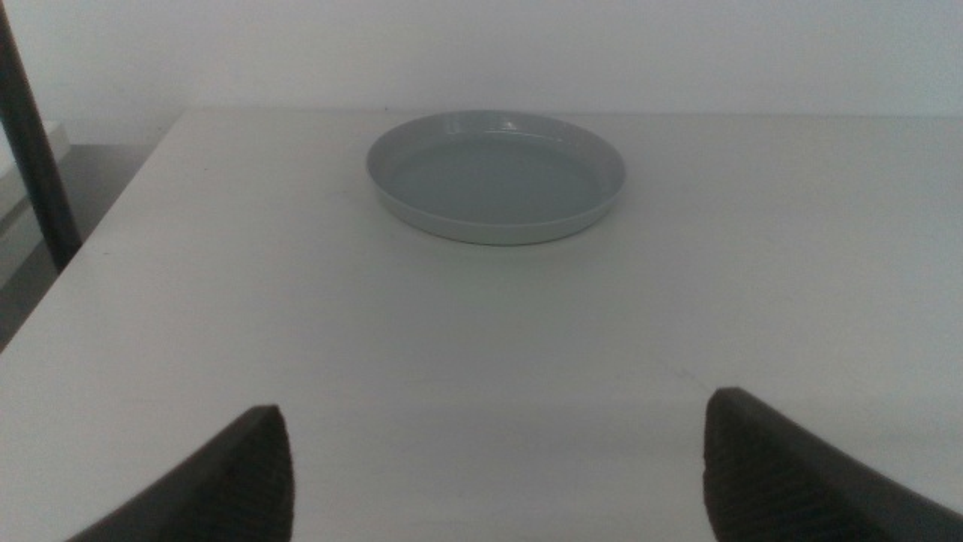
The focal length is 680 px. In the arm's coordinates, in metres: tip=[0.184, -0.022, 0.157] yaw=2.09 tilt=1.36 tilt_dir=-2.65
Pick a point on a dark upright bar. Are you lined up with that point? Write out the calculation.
Dark upright bar: at (36, 151)
Where the gripper would land if lowered straight down: below the image
Offset right in the image ~ -0.246 m
Offset up in the image ~ 0.281 m
Image right, in the arm's axes = (cos(yaw), sin(yaw)) = (cos(2.09), sin(2.09)) = (-0.496, 0.868)
Image up, in the arm's axes = (-sin(yaw), cos(yaw)) = (-0.868, -0.496)
Move = offset right * image right + offset up * image up = -0.246 * (-0.496, 0.868) + 0.281 * (-0.868, -0.496) = (-0.122, -0.353) m
New position = tip + move = (0.184, -0.022) + (-0.122, -0.353) = (0.062, -0.375) m
Length of the move = sqrt((-0.122)**2 + (-0.353)**2) = 0.373 m
Lined up (within 0.02 m)? 0.373 >= 0.02, so no
